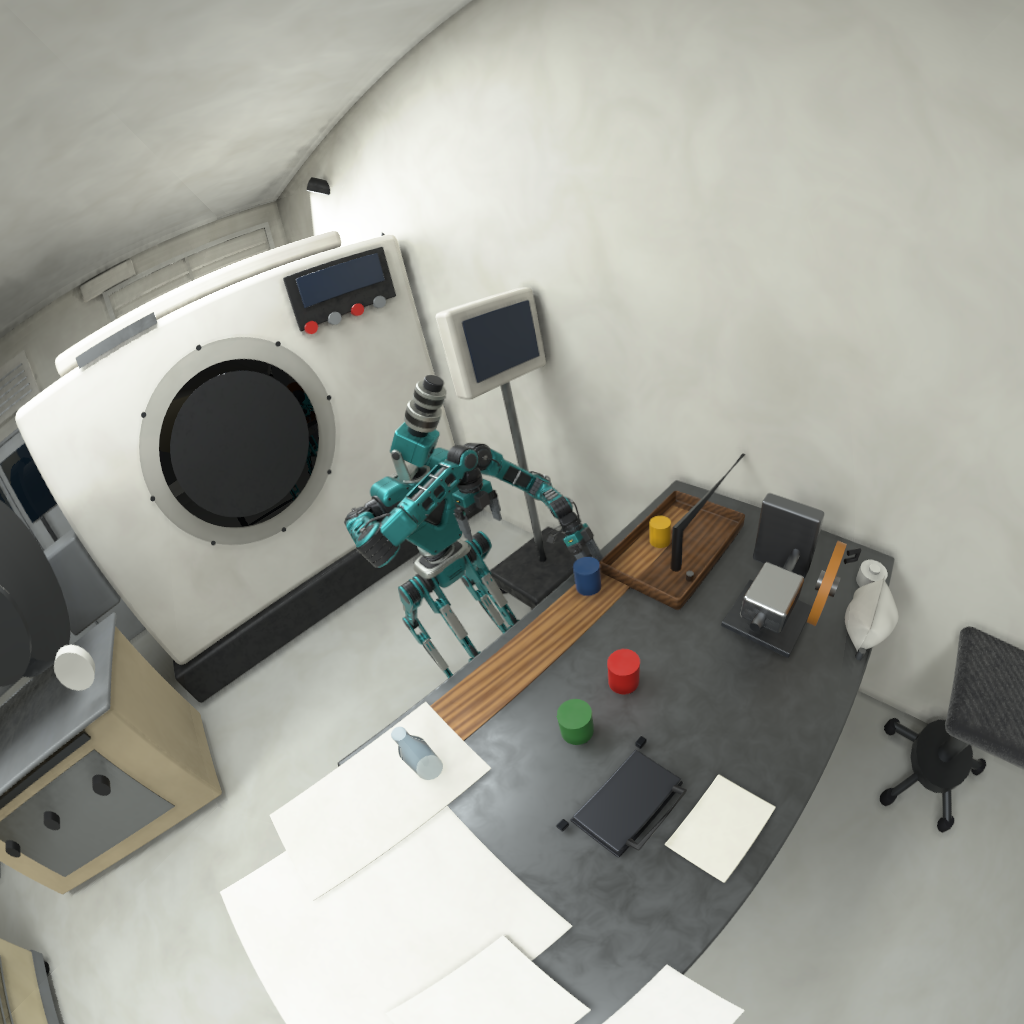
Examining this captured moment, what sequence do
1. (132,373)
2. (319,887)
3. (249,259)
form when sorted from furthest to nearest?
(249,259), (132,373), (319,887)

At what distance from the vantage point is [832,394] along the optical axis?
1045 millimetres

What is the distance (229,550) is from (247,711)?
3.064 feet

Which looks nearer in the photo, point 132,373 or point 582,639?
point 582,639

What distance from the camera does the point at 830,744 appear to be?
2.369 feet

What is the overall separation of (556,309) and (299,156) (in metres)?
2.671

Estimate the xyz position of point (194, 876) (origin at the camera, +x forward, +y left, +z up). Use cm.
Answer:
(114.6, 150.8, -173.2)

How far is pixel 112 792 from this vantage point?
1.071 m

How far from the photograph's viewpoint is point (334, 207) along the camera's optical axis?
8.215 feet

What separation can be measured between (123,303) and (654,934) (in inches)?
201.03

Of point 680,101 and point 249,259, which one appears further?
point 249,259

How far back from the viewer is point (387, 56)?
4.098ft

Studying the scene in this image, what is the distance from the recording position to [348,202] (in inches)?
92.38

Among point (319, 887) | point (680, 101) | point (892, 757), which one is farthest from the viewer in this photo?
point (892, 757)

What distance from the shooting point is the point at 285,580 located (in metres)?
2.317

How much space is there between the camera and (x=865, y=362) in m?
0.910

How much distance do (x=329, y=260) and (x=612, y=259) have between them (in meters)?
1.486

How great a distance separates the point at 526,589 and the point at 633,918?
1.731 metres

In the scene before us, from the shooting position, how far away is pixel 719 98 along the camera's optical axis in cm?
74.2

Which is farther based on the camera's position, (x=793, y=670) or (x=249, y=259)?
(x=249, y=259)

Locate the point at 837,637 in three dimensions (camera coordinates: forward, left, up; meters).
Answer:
(0.942, -0.904, -0.349)

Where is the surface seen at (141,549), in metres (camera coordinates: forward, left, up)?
(1.669, 1.904, -0.193)

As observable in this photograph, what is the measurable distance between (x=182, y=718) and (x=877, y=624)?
292.7cm
